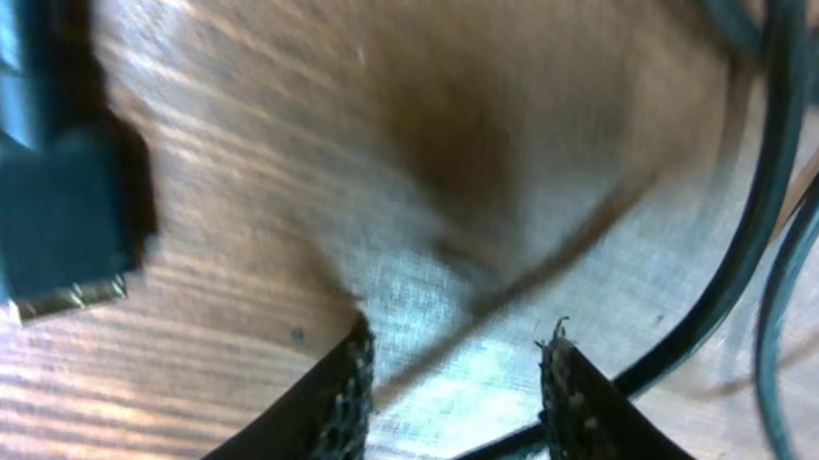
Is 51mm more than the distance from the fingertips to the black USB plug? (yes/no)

no

